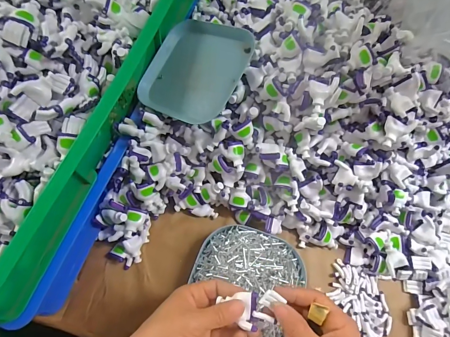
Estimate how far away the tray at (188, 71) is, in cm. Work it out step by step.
Edges: (222, 24), (171, 117)
Physical span ≈ 14.0 cm
Span in the image = sqrt((222 - 171)^2 + (117 - 24)^2) = 106 px
Focal length ≈ 290 px
Depth = focal length * physical span / span in the image = 290 * 14.0 / 106 = 38.3 cm
